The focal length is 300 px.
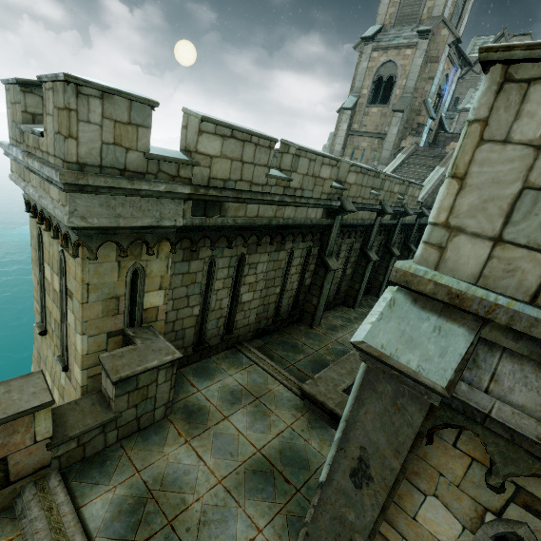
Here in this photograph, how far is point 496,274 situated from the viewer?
208 centimetres

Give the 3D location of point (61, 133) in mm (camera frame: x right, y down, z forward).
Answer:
(-3028, -1980, 4285)

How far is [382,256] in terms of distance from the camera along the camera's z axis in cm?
1588

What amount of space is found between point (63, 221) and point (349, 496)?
17.0ft

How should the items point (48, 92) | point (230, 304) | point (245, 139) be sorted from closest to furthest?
point (48, 92)
point (245, 139)
point (230, 304)

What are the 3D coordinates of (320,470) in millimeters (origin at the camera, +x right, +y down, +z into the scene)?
(968, 3886, 5963)

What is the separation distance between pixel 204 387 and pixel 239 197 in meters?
4.60

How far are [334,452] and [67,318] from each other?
220 inches

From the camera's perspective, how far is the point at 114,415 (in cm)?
524

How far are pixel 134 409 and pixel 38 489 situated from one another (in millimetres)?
1636

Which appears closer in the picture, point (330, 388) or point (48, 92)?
point (48, 92)

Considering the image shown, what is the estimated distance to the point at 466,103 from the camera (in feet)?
146

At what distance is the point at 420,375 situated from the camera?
194cm

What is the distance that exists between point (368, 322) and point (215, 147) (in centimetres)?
497

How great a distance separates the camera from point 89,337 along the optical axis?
5.68 meters

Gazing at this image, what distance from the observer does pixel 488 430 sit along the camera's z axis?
7.73 ft

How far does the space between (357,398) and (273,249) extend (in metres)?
6.43

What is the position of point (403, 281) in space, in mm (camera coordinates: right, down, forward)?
(981, 83, 2293)

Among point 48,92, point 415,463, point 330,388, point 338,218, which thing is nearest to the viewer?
point 415,463

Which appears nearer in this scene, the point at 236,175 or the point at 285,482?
the point at 285,482

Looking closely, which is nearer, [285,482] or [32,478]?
[32,478]

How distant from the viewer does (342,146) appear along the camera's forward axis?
997 inches

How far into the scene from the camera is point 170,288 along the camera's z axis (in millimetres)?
6666
